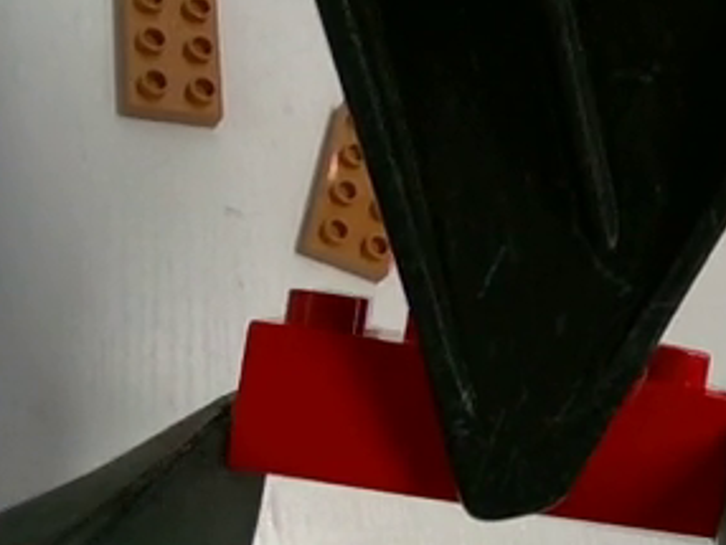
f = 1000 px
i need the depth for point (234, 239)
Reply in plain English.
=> The depth of point (234, 239) is 35 cm.
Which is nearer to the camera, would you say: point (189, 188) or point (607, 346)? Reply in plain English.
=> Looking at point (189, 188) and point (607, 346), what sits nearer the lens is point (607, 346).
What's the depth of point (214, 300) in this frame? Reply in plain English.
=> From the lens, point (214, 300) is about 34 cm away.
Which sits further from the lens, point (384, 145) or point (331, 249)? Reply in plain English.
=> As for point (331, 249) and point (384, 145), the farther away is point (331, 249).
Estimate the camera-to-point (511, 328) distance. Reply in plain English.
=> In this image, the depth of point (511, 328) is roughly 11 cm.
